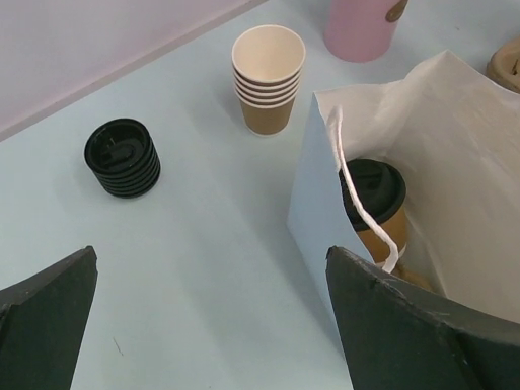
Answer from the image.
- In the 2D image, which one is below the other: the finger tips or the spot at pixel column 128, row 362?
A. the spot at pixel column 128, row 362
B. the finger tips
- A
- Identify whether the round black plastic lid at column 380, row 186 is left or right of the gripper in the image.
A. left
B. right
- B
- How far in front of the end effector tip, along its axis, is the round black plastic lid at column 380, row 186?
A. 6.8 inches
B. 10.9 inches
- A
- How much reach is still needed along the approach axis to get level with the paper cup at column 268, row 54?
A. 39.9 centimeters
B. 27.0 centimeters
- A
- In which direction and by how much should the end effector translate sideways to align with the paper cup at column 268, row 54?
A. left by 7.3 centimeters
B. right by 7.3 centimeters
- B
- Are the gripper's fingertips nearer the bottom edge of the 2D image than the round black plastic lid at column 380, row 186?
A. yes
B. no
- A
